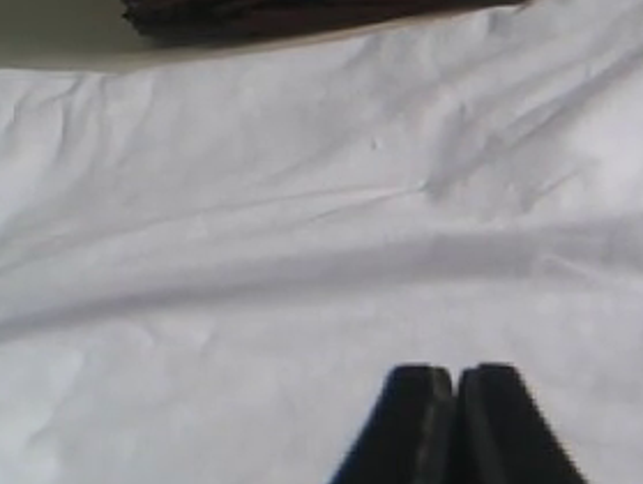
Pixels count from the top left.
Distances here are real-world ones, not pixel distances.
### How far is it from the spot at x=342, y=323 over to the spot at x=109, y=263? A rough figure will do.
Best guess: 9 cm.

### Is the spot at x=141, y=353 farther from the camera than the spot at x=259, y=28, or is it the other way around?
It's the spot at x=259, y=28.

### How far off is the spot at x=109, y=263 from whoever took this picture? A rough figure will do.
38 cm, roughly.

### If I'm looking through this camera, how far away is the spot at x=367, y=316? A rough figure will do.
That's 35 cm.

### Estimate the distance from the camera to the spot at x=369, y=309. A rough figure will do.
Maybe 35 cm.

